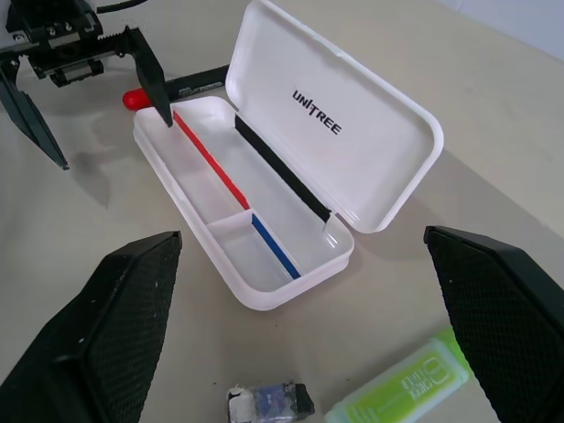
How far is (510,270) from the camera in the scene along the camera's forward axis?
6.9 cm

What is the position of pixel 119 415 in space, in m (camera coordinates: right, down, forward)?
(-0.029, 0.036, 0.063)

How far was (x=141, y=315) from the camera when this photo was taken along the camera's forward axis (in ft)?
0.236

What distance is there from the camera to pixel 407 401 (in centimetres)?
17.1

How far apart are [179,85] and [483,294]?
0.318m

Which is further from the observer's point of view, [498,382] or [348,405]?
[348,405]

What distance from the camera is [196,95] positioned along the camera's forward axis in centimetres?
34.4

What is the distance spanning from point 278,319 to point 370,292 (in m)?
0.060

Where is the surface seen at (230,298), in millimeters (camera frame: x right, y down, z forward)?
(-30, 50, 209)

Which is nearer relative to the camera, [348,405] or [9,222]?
[348,405]

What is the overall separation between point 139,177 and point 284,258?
0.410 ft

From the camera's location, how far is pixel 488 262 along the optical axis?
0.243ft

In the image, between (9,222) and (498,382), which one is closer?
(498,382)

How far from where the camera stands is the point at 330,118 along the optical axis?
0.772 feet

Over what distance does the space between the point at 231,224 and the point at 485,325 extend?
0.178 metres

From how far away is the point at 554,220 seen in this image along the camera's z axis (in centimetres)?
28.9

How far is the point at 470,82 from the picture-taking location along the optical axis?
445 mm

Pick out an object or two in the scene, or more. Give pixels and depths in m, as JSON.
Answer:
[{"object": "slim red-and-black marker", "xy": [176, 85], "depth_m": 0.328}, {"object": "white hard-plastic pencil case", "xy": [262, 227], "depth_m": 0.235}]
